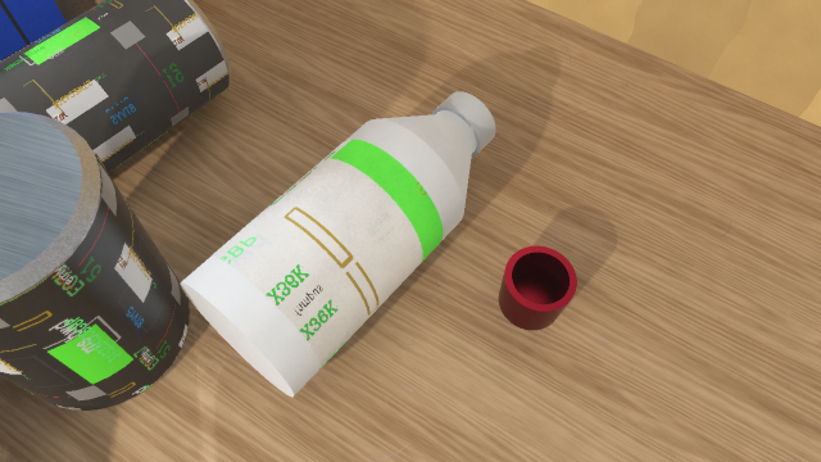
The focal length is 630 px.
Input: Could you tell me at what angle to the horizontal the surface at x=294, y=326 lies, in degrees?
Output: ~43°.
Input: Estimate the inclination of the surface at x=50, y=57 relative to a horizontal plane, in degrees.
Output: ~2°.
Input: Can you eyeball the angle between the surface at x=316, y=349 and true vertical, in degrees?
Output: ~19°.
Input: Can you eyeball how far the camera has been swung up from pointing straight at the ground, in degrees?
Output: ~30°.
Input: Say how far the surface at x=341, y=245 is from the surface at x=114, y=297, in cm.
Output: ~8.1 cm.
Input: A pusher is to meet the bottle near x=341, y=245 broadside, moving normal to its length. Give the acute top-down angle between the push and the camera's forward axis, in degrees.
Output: ~50°.
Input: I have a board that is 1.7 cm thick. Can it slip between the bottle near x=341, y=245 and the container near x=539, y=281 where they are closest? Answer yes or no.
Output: Yes.
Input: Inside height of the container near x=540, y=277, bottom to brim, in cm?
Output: ~2.1 cm.
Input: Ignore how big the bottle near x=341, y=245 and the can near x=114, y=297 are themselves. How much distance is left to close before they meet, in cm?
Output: ~0.5 cm.
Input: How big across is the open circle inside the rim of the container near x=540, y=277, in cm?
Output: ~2.5 cm.
